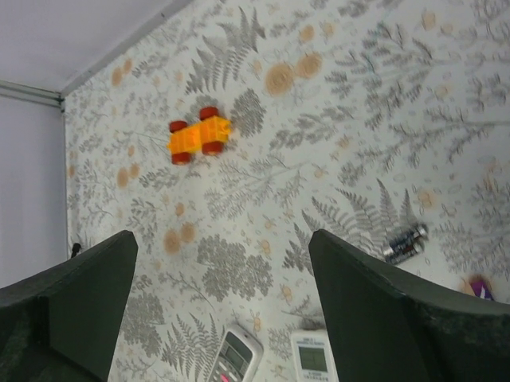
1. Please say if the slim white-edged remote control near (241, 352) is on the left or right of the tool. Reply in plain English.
The side of the gripper that the slim white-edged remote control near (241, 352) is on is the right.
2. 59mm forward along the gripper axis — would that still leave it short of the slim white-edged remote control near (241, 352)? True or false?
False.
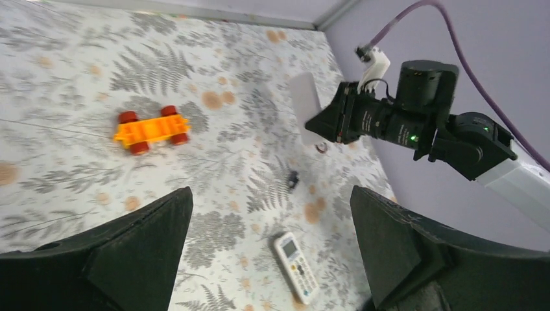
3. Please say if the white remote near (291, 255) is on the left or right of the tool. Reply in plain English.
The side of the gripper that the white remote near (291, 255) is on is the right.
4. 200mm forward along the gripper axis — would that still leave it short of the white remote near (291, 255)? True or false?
False.
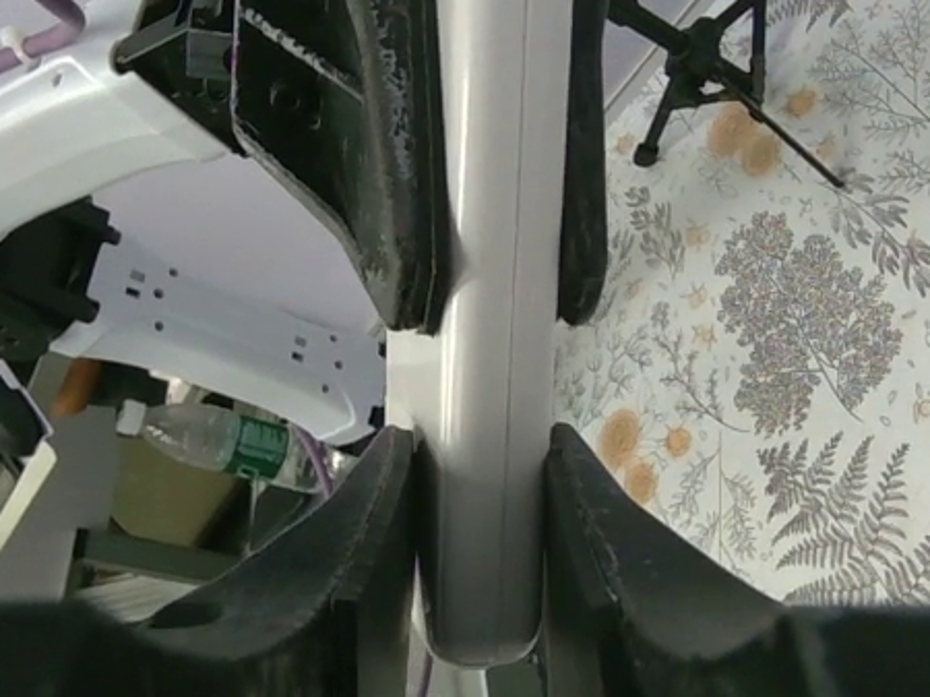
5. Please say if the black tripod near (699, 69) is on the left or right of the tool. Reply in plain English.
The side of the gripper that the black tripod near (699, 69) is on is the right.
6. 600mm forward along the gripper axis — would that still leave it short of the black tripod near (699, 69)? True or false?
False.
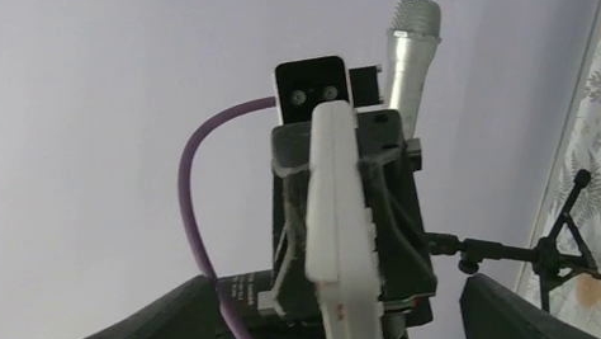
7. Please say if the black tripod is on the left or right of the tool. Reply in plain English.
The side of the gripper that the black tripod is on is the right.
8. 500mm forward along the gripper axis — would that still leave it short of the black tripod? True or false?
False.
